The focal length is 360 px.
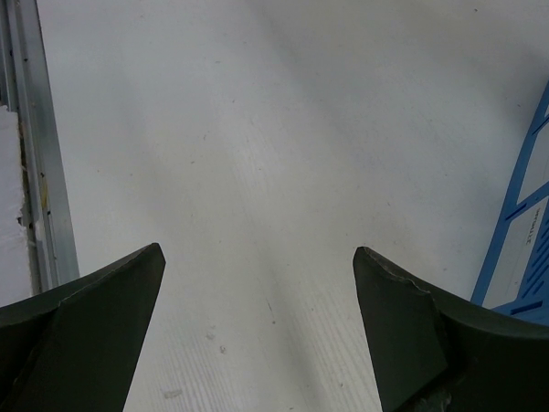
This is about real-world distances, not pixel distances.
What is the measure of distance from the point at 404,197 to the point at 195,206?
20.5 cm

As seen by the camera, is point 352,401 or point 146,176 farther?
point 146,176

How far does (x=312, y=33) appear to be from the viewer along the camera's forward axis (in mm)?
453

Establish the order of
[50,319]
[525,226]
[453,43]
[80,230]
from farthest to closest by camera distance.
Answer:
1. [453,43]
2. [80,230]
3. [525,226]
4. [50,319]

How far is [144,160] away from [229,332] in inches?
8.03

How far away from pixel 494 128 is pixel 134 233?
15.17 inches

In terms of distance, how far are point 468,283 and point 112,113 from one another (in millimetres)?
411

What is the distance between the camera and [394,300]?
0.336 ft

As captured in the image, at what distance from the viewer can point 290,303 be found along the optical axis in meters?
0.309

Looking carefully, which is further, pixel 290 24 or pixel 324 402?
pixel 290 24

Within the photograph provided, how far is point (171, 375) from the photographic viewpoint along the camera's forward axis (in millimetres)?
288

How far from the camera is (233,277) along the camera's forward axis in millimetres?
322

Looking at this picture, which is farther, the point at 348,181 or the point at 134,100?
the point at 134,100

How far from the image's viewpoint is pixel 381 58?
428 mm

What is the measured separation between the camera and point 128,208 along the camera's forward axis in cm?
35.9

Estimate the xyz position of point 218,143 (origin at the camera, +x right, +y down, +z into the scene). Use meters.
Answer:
(-0.060, -0.067, 0.387)

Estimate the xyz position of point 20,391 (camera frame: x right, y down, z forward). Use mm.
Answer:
(-48, 35, 66)

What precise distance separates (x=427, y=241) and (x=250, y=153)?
0.194m

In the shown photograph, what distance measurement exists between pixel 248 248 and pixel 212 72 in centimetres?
23.0

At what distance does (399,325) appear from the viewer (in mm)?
98

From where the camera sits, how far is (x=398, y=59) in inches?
16.78

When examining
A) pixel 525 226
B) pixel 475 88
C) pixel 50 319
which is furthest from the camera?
pixel 475 88

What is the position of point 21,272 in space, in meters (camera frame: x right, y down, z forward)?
(-0.239, 0.063, 0.331)
